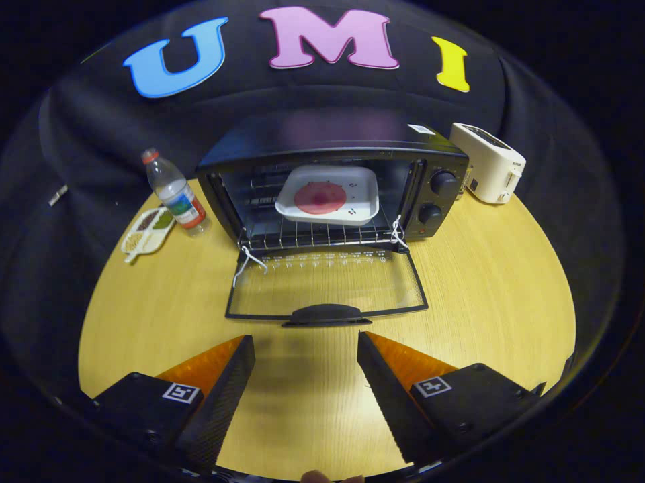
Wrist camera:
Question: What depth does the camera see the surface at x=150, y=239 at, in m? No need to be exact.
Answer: 0.38 m

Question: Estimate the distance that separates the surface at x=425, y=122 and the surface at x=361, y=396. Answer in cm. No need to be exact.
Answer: 79 cm

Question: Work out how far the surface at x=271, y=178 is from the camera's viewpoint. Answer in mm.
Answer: 394 mm

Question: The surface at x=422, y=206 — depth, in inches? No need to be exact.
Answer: 11 in

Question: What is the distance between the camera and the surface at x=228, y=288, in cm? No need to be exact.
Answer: 32 cm

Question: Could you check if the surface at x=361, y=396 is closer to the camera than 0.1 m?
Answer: no

